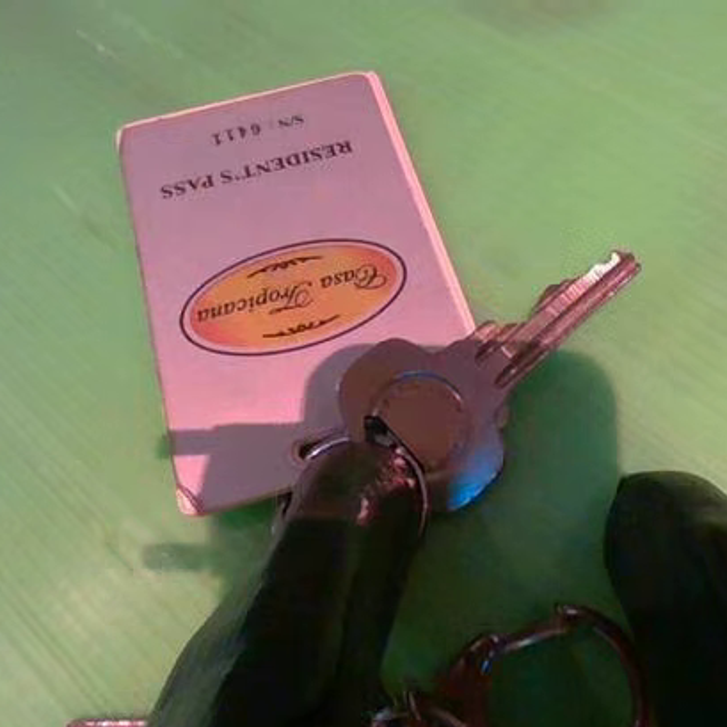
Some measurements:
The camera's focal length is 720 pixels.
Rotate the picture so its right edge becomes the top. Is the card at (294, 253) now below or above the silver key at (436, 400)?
below
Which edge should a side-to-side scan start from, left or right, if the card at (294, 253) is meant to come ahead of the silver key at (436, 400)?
left
